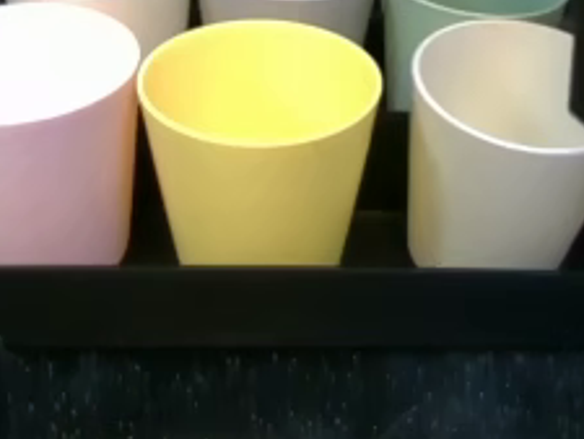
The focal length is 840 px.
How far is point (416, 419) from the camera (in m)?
0.26
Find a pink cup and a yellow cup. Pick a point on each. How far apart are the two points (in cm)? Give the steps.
Pink cup: pixel (3, 79), depth ~ 28.5 cm
Yellow cup: pixel (258, 89), depth ~ 29.5 cm
Offset across the image ~ 8.5 cm
Depth offset = 29.5 - 28.5 = 1.0 cm
Straight-line distance = sqrt(offset across the image**2 + depth offset**2) = sqrt(8.5**2 + 1.0**2) = 8.6 cm
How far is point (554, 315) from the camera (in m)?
0.28
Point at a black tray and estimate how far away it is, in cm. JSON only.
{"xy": [377, 302], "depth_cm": 26.9}
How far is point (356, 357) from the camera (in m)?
0.28
